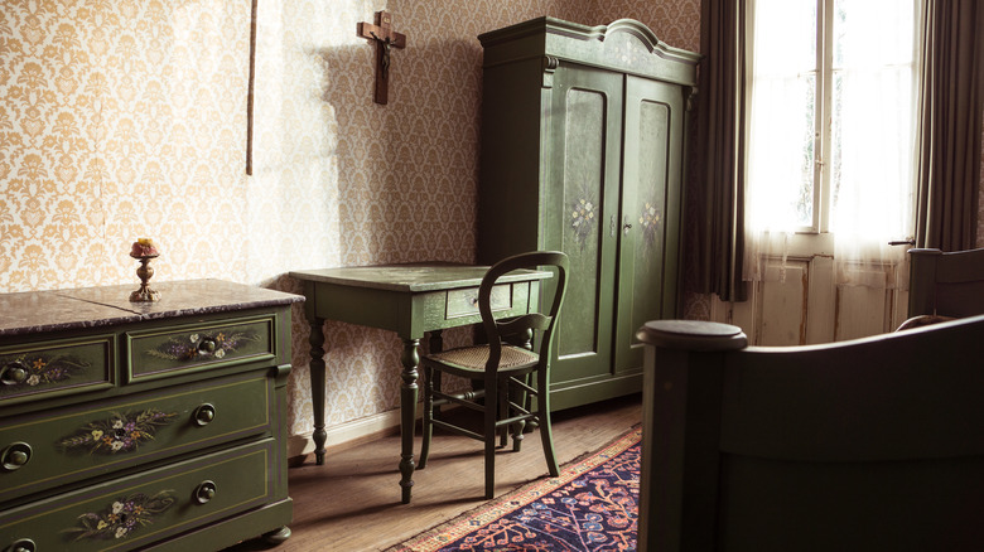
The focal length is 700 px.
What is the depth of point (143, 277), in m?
2.07
